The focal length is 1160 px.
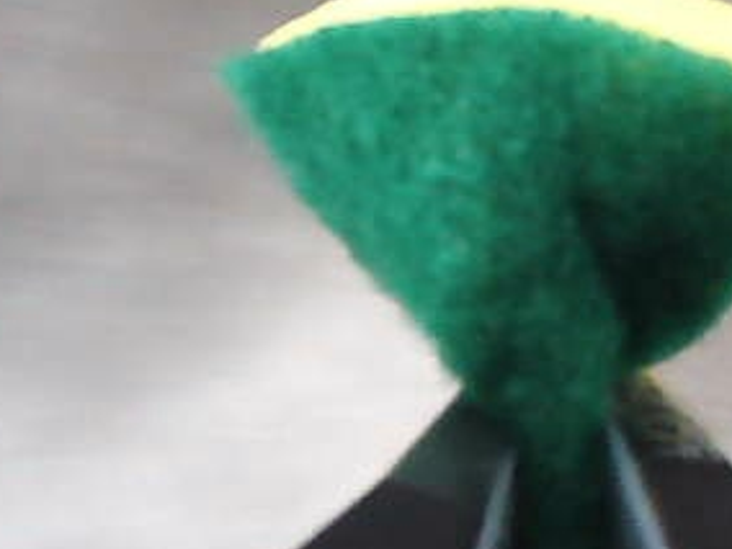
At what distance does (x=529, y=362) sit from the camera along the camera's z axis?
0.10 m

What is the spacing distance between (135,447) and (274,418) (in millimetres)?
27

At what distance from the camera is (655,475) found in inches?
3.86

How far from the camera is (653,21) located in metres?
0.10

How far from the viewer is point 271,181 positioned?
212 mm

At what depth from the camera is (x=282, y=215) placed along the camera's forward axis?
0.695 feet

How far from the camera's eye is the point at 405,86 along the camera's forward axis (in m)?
0.10

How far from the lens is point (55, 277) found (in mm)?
226

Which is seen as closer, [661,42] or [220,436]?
[661,42]

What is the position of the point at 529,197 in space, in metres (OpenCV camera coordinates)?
(0.014, -0.007, 0.101)

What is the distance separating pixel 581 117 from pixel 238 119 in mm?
121

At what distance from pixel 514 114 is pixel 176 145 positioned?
0.412ft

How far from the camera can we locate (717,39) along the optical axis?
0.10m

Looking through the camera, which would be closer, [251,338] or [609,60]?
[609,60]

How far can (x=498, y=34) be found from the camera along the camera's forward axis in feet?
0.33

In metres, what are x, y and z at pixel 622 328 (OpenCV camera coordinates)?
(0.024, 0.005, 0.108)

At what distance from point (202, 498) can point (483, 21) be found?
142mm

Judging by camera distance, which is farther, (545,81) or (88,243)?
(88,243)

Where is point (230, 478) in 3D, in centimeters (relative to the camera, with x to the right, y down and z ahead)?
(-2.3, 3.6, 22.0)

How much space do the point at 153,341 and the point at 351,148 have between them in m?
0.12

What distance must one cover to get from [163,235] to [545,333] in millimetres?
128
